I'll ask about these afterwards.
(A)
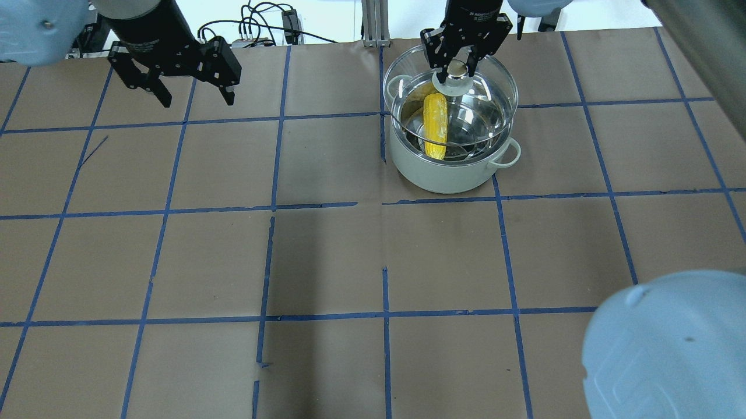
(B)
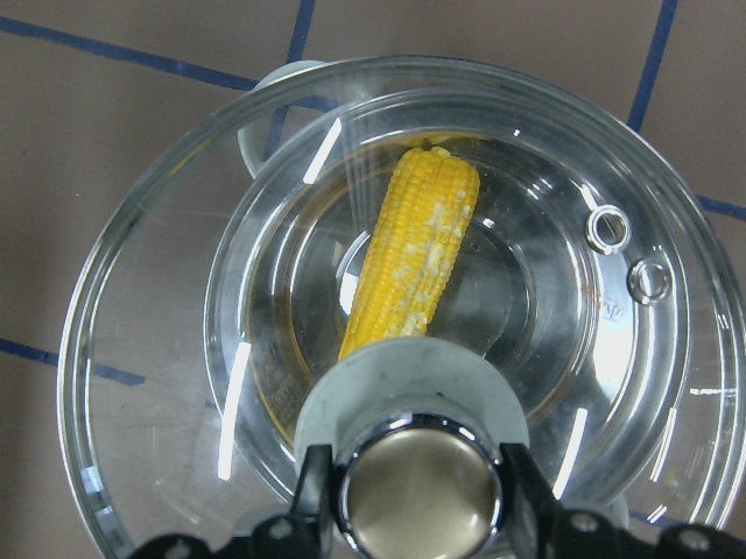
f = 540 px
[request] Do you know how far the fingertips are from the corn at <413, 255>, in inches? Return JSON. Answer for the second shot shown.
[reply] {"answer_in": 6.1}
